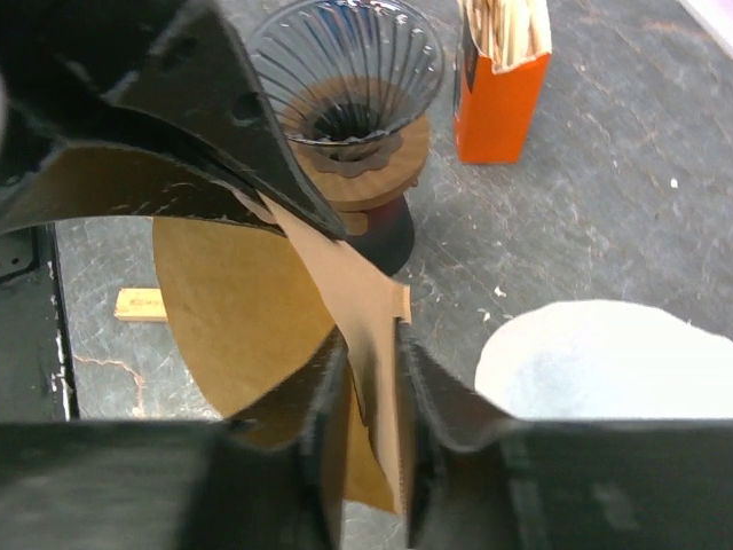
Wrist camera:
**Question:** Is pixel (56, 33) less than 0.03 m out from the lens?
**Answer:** Nope

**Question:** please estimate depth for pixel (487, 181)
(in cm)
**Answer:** It's about 46.2 cm away.

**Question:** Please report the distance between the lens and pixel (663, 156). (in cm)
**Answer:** Somewhere near 46.4 cm.

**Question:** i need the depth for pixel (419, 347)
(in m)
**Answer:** Around 0.116 m.

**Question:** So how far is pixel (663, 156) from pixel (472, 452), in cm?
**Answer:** Best guess: 52.0 cm.

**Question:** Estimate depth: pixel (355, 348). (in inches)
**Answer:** It's 5.3 in away.

